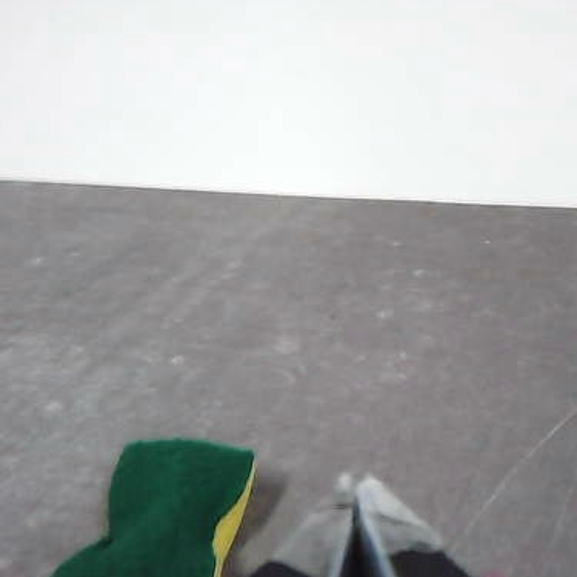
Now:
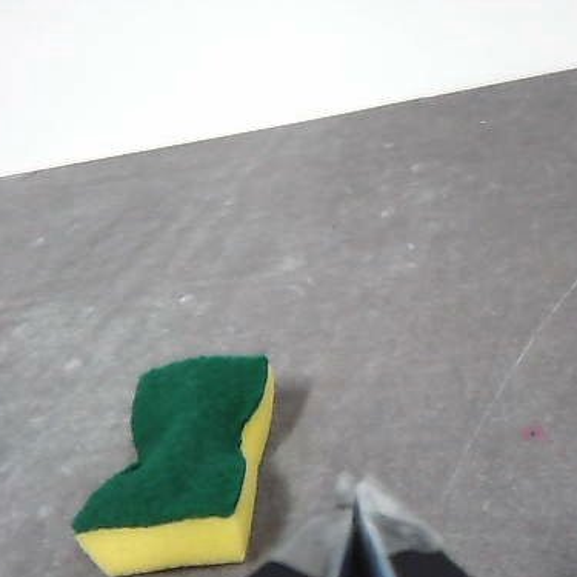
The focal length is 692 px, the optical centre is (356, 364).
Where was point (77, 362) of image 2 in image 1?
[58, 405]
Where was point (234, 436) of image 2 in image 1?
[209, 530]
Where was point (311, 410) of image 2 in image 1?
[285, 509]
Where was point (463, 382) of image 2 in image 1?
[435, 512]
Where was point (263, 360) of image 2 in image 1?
[249, 455]
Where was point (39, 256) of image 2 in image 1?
[35, 277]
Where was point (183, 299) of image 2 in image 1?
[175, 359]
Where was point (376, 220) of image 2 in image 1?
[373, 320]
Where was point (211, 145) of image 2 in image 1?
[224, 199]
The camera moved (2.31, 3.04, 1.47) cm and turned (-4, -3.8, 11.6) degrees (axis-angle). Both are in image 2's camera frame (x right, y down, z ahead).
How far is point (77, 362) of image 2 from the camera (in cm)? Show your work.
In image 1: (58, 405)
Lens distortion: small
Without the rotation = (58, 405) rotated by (4, 3.8, -11.6) degrees = (121, 409)
Disparity in y = 409 - 362 = 47 px
Pixels from centre = 409 - 364 = 45 px
Depth = (focal length × move down - pixels from centre × move ahead) / disparity = (692 × 3.04 - 45 × 1.47) / 47 = (2103.68 - 66.15) / 47 = 2037.53 / 47 = 43.4 cm
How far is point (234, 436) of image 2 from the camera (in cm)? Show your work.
In image 1: (209, 530)
Lens distortion: small
Without the rotation = (209, 530) rotated by (4, 3.8, -11.6) degrees = (288, 499)
Disparity in y = 499 - 436 = 63 px
Pixels from centre = 499 - 364 = 135 px
Depth = (focal length × move down - pixels from centre × move ahead) / disparity = (692 × 3.04 - 135 × 1.47) / 63 = (2103.68 - 198.45) / 63 = 1905.23 / 63 = 30.2 cm
